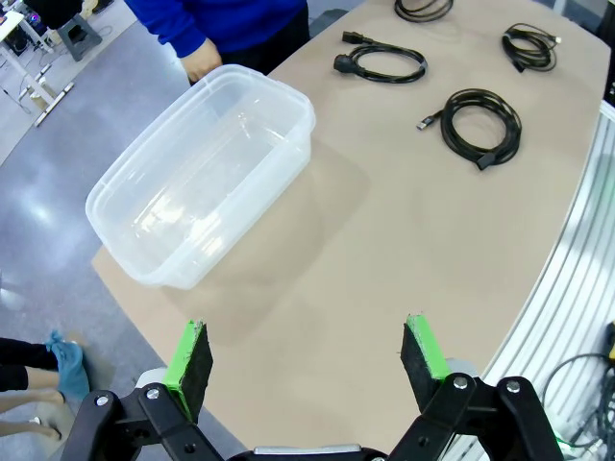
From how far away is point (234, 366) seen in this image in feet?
1.458

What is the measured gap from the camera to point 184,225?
0.531 m

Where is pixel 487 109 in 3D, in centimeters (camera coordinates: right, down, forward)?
(32.3, -22.7, 53.4)

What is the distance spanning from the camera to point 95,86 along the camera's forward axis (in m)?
2.268

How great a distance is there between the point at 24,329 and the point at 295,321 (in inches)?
81.18

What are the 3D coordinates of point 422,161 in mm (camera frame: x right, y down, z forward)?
(180, -118, 514)

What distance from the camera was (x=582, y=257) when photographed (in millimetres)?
543

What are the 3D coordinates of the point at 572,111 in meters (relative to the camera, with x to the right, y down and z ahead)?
(0.520, -0.246, 0.507)

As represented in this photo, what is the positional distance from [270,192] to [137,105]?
80.98 inches

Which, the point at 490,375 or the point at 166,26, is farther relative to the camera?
the point at 166,26

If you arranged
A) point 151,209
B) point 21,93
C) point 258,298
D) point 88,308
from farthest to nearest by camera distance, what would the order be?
1. point 21,93
2. point 88,308
3. point 151,209
4. point 258,298

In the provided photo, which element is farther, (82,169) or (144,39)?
(144,39)

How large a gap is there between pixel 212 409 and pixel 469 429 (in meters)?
0.417

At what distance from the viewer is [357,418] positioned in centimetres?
39.5

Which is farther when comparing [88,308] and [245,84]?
[88,308]

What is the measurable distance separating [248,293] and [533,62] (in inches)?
28.00

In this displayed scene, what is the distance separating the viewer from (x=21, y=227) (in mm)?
1861

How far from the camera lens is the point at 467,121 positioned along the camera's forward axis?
0.530 m

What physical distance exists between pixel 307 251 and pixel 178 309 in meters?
0.211

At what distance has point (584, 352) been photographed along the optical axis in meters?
0.480

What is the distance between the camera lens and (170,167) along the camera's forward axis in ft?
1.794

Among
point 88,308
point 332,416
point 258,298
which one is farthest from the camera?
point 88,308

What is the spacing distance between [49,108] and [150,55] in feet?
3.453
